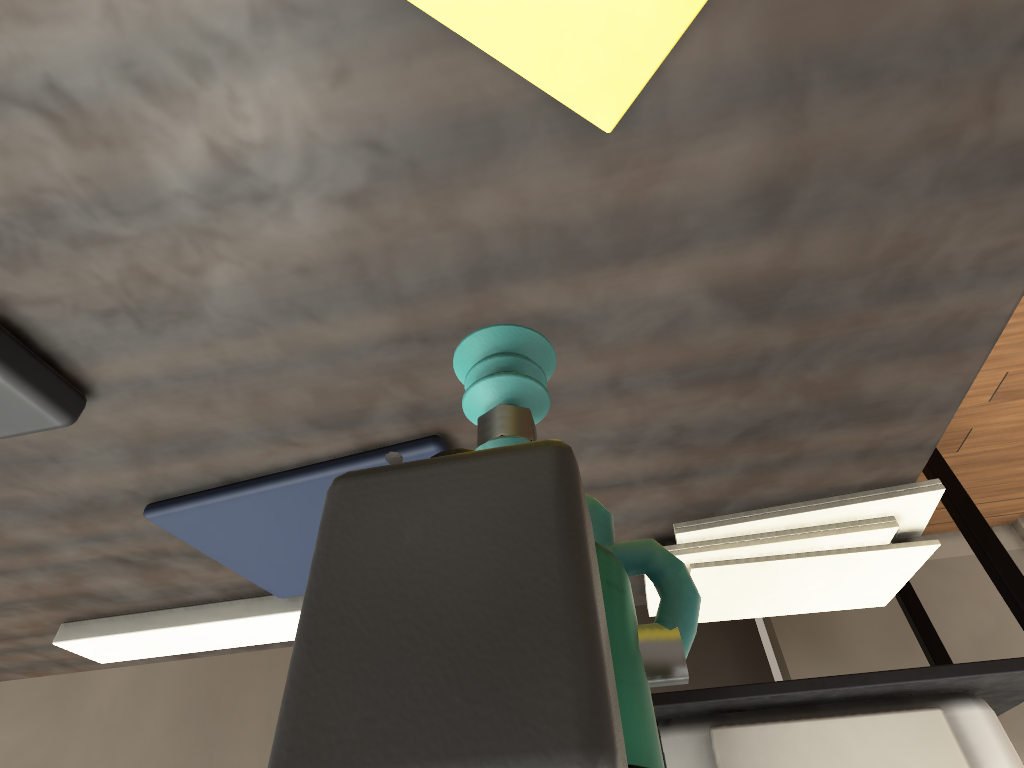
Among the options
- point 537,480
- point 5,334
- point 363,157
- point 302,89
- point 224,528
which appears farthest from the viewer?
point 224,528

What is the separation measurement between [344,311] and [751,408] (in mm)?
304

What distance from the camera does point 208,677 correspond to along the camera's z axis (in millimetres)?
1750

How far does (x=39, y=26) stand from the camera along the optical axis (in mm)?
228

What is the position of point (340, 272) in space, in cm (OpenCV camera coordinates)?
(-9.8, -6.4, 32.1)

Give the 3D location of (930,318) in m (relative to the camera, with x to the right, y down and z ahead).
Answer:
(0.273, -0.043, 0.365)

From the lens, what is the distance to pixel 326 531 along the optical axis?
0.065 meters

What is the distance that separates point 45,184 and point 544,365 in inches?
11.58

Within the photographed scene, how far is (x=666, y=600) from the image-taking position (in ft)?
0.291

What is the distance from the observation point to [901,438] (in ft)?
1.519

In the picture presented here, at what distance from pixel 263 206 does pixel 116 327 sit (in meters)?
0.140

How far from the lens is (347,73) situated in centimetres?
24.5

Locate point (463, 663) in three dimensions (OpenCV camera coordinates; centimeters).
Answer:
(-0.4, 2.6, 5.2)

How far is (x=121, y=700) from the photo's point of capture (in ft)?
4.741

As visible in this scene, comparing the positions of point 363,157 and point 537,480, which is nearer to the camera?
point 537,480

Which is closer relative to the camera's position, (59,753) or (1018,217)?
(1018,217)

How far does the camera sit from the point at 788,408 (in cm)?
42.8

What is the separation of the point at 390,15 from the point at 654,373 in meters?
0.265

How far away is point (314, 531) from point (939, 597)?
247.9 centimetres

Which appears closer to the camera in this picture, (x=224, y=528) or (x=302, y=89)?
(x=302, y=89)

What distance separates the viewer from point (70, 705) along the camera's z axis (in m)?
1.315

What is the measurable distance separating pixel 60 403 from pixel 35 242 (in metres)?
0.116

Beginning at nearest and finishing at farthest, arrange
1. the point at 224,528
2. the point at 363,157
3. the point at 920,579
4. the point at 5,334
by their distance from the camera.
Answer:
the point at 363,157, the point at 5,334, the point at 224,528, the point at 920,579
